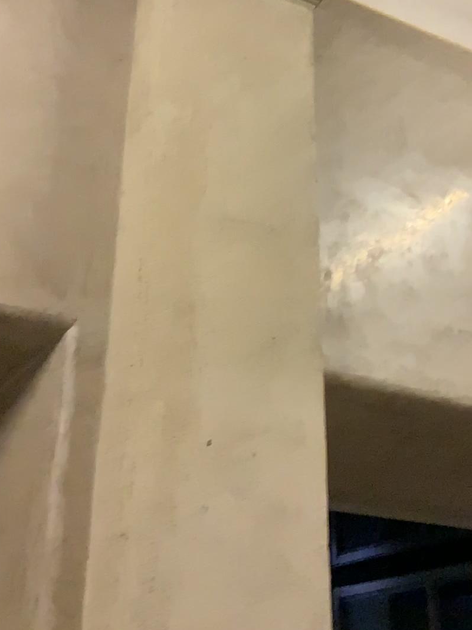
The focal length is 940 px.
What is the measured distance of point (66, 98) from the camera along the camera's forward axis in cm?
262

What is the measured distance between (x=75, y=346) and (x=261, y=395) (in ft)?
1.57

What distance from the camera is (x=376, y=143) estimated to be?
10.4 feet

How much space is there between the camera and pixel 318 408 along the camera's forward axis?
2481 millimetres

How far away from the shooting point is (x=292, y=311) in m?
2.52

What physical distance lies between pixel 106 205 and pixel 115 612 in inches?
41.4

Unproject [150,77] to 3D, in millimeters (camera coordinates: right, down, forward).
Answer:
(-235, -653, 2552)

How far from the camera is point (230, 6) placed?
9.19 ft

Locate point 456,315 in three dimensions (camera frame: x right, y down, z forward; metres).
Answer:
(0.72, 0.00, 3.07)

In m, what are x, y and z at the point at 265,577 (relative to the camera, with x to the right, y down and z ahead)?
(0.07, 0.59, 2.21)

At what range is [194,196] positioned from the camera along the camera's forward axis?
2.49 meters

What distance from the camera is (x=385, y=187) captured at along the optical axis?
3122 mm

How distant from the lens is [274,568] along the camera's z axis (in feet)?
7.32

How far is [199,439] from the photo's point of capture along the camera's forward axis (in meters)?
2.26

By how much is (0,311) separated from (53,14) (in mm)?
940

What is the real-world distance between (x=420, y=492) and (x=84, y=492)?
1.51 meters
